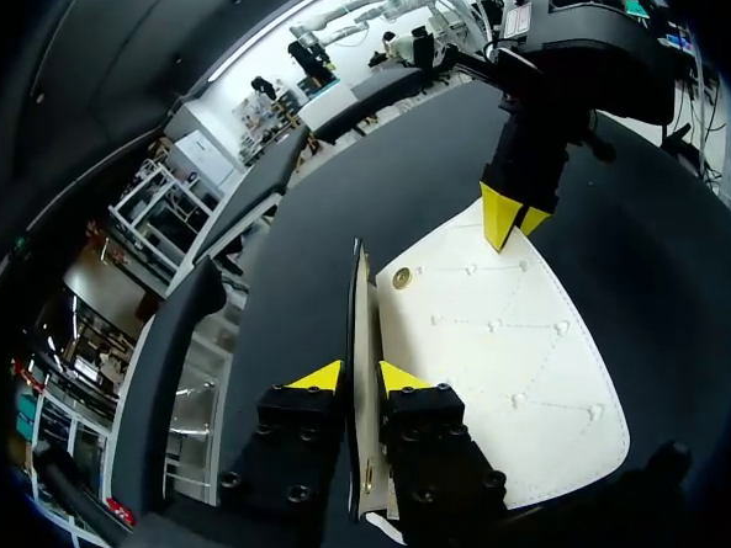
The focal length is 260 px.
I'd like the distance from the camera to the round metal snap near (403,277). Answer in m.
0.211m.

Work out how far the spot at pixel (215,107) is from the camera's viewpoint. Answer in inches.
163.8in.

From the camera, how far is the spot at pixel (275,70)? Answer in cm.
368.7cm.

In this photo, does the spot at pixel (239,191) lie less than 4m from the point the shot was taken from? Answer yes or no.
Yes.

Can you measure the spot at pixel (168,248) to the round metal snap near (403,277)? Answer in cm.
366.2cm.

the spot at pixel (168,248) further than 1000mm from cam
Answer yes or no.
Yes.

